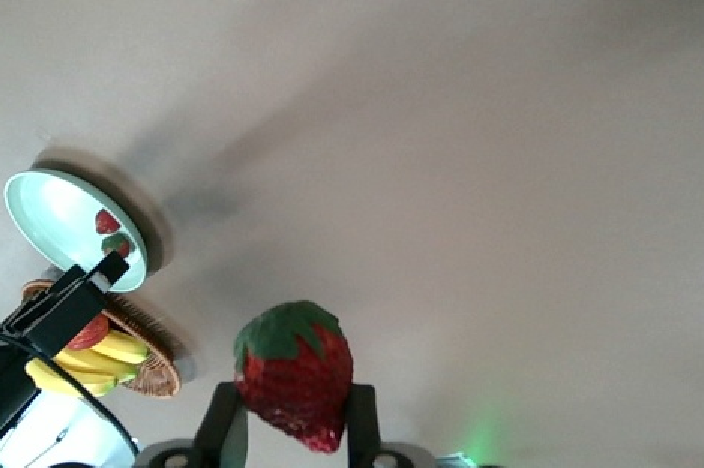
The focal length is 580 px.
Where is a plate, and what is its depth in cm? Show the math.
Location: (51, 204)
Edges: (7, 181), (145, 272)
Size in pixels = √((145 − 7)² + (272 − 181)²) = 165 px
Real size ≈ 18.9 cm
Depth = focal length × real size / size in pixels = 580 × 18.9 / 165 = 66.4 cm
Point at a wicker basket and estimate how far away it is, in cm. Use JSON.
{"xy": [158, 380], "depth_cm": 90.2}
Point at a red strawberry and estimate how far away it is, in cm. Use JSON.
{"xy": [104, 219], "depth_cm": 66.2}
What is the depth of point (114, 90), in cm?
54.7
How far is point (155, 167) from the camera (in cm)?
60.1
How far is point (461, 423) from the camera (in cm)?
72.0
